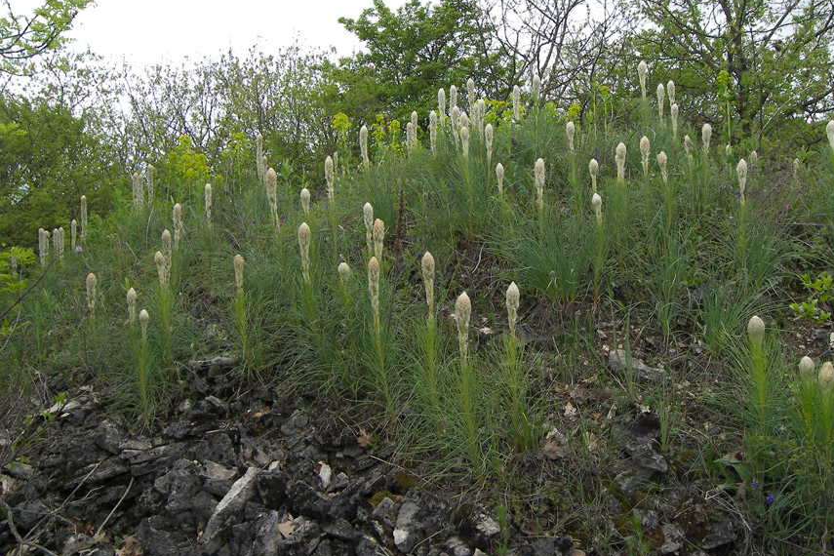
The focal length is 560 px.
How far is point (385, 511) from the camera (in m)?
3.168
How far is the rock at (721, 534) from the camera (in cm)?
298.0
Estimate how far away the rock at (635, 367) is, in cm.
389.6
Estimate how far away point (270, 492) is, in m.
3.291
